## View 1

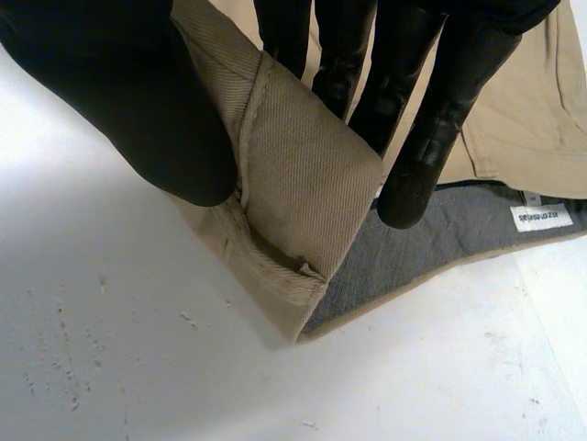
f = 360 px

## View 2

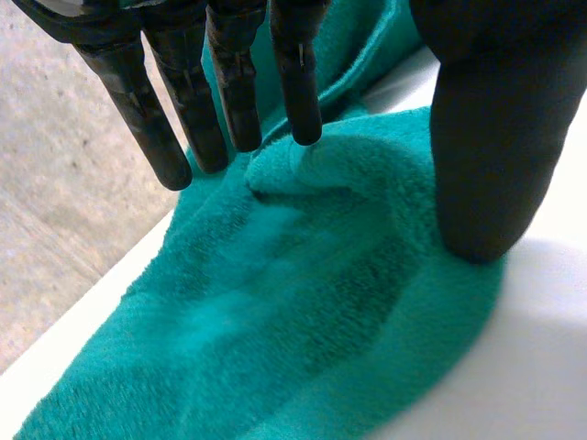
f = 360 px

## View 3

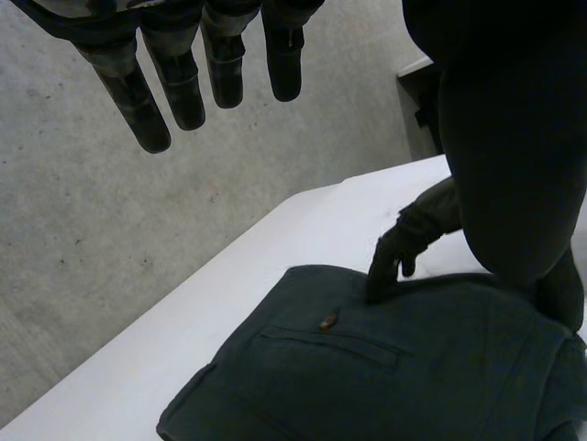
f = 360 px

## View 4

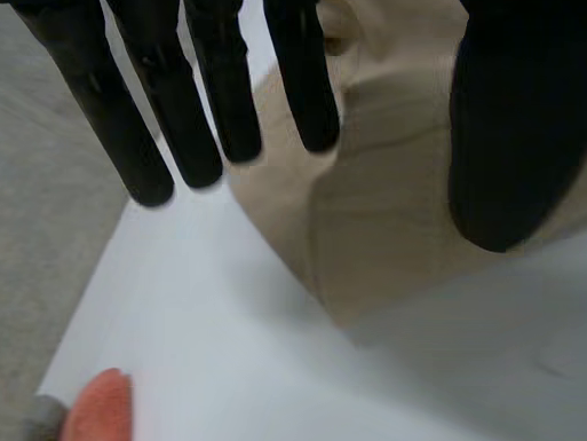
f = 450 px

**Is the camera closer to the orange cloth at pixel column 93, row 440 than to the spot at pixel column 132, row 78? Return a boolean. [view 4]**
True

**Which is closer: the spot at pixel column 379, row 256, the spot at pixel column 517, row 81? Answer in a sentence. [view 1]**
The spot at pixel column 379, row 256 and the spot at pixel column 517, row 81 differ in depth, and the closer of them is the spot at pixel column 379, row 256.

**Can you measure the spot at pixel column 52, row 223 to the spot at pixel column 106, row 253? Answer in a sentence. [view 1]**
Between the spot at pixel column 52, row 223 and the spot at pixel column 106, row 253, the distance is 1.9 cm.

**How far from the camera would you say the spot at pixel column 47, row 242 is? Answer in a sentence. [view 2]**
Measured from the camera, the spot at pixel column 47, row 242 is 52.0 cm away.

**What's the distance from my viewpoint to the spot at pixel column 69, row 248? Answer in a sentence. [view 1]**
The spot at pixel column 69, row 248 lies at roughly 12.0 cm from the camera.

